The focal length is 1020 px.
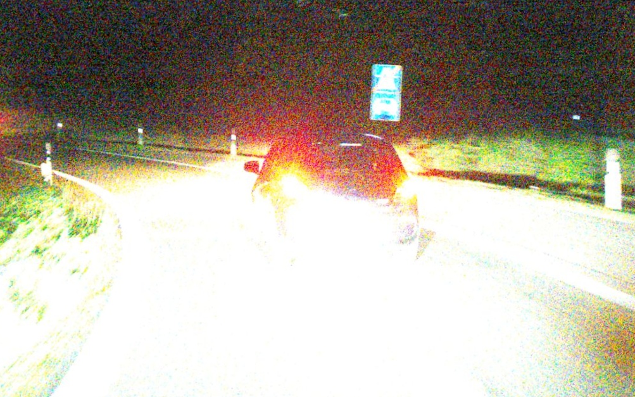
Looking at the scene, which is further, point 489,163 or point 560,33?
point 489,163

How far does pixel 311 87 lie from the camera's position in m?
42.0

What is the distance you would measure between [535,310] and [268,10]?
34.3 metres

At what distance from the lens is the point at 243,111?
66682 millimetres

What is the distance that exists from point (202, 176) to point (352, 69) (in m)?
14.8

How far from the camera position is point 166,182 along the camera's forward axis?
1088 inches

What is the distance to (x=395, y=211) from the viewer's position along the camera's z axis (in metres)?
10.2

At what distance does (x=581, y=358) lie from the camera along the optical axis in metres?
6.95

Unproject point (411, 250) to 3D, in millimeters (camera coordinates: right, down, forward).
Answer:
(936, 497, 10256)

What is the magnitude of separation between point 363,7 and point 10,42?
43.7 meters

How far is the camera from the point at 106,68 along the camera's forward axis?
78561 mm

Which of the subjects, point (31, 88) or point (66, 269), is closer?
point (66, 269)

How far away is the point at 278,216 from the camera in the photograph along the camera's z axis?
1014 cm

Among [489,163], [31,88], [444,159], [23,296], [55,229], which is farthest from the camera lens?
[31,88]

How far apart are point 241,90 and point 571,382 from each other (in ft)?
236

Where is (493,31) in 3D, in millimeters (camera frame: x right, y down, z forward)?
(5892, -5336, 33815)

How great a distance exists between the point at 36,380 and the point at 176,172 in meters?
25.7

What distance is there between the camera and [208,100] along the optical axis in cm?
7614

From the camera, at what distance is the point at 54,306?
25.9 ft

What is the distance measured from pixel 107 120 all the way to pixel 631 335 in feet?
225

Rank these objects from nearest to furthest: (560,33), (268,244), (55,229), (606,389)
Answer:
1. (606,389)
2. (55,229)
3. (268,244)
4. (560,33)

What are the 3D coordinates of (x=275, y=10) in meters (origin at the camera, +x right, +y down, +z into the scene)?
(-1.73, -7.36, 41.78)

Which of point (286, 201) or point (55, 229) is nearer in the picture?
point (286, 201)
